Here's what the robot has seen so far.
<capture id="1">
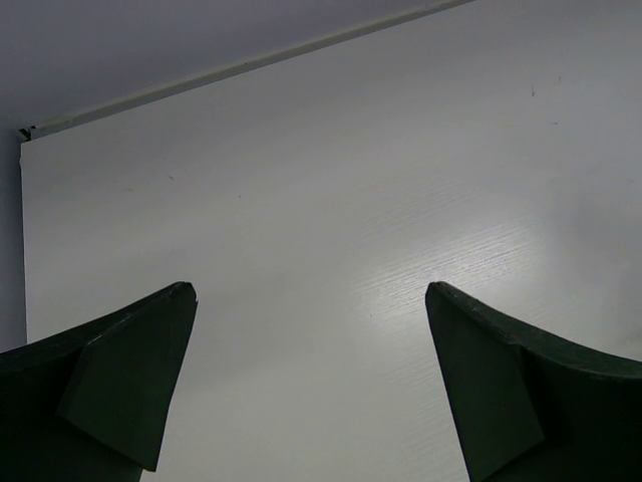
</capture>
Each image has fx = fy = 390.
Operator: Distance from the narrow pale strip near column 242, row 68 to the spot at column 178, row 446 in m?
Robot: 0.478
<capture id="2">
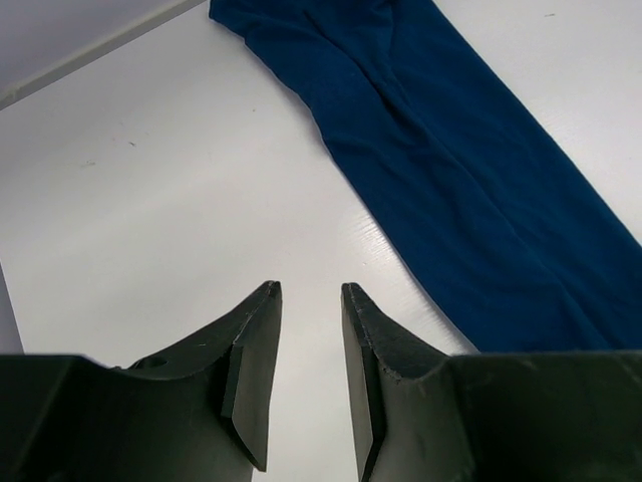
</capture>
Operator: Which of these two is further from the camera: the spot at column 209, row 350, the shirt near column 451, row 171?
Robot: shirt near column 451, row 171
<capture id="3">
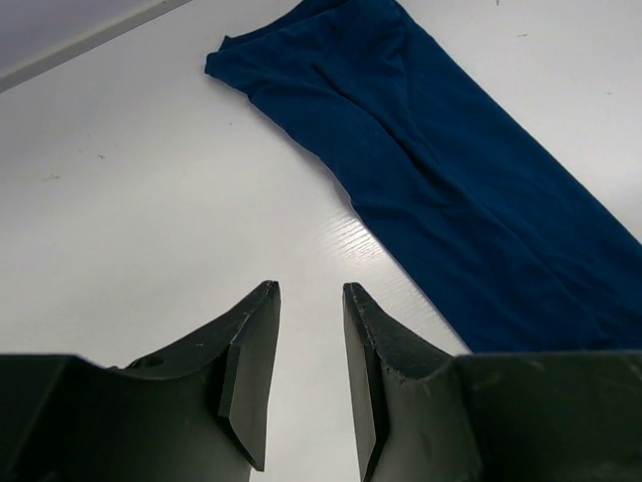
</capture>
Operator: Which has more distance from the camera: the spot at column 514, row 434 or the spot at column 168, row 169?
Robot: spot at column 168, row 169
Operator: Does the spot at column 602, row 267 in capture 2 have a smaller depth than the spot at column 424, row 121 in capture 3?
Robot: yep
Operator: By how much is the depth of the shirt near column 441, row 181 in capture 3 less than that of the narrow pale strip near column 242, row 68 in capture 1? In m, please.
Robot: 0.194
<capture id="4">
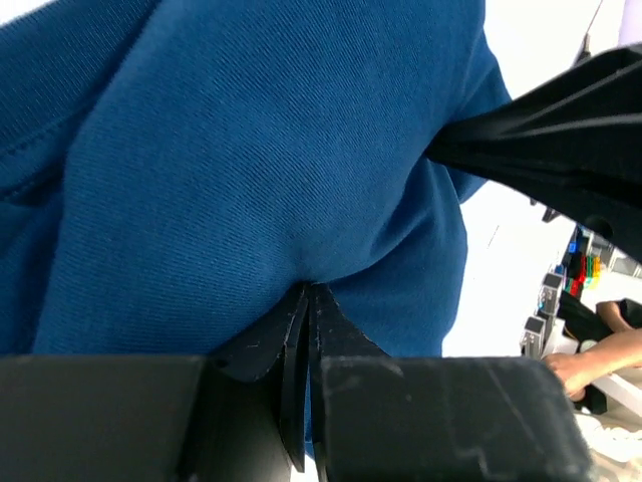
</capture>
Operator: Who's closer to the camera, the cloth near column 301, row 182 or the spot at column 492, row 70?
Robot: cloth near column 301, row 182
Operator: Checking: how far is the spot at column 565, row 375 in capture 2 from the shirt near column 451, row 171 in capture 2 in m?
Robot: 0.355
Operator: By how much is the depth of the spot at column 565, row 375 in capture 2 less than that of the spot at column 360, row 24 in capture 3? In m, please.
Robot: 0.364
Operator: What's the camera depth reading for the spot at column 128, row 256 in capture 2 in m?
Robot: 0.401
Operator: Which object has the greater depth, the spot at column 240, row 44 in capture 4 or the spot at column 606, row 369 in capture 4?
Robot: spot at column 606, row 369 in capture 4
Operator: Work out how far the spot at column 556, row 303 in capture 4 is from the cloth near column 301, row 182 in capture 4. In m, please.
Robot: 0.960
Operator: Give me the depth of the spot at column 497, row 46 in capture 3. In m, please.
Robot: 0.418
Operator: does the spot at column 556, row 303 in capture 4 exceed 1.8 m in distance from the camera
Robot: nope
